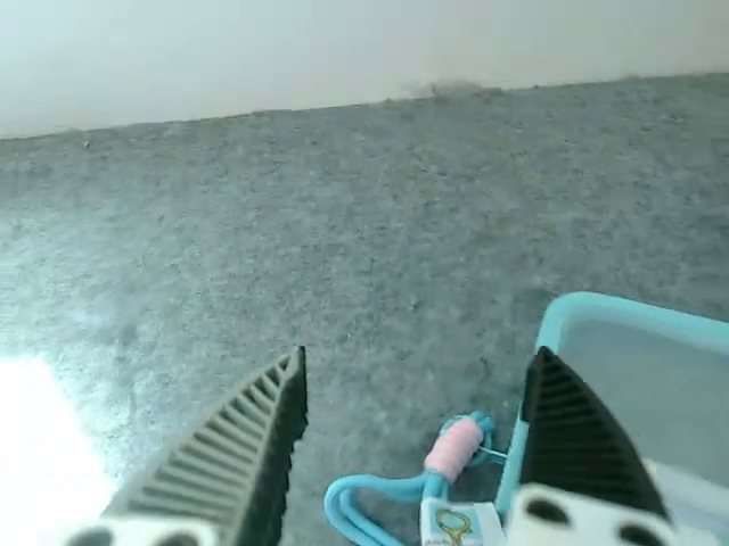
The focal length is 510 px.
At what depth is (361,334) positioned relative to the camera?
10.66 inches

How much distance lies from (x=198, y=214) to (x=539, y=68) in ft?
0.935

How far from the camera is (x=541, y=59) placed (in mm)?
403

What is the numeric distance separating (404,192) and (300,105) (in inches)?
5.38

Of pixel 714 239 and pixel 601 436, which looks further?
pixel 714 239

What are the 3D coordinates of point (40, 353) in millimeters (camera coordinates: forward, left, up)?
(279, 175, -42)

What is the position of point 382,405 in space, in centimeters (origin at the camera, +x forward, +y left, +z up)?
(24.3, -0.9, -6.2)

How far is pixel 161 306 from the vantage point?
11.60 inches

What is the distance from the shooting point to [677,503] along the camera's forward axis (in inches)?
7.96

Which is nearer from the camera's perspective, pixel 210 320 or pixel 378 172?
pixel 210 320

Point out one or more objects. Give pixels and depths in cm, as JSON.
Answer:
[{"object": "pink bead", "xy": [453, 446], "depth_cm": 21.6}]

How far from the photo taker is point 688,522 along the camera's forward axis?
19.7cm

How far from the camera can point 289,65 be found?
401 millimetres

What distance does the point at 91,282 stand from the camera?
1.020 ft

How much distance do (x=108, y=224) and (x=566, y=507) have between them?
34.2cm

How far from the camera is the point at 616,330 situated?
25.9cm

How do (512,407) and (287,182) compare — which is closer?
(512,407)

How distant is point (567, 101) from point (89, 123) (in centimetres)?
38.5
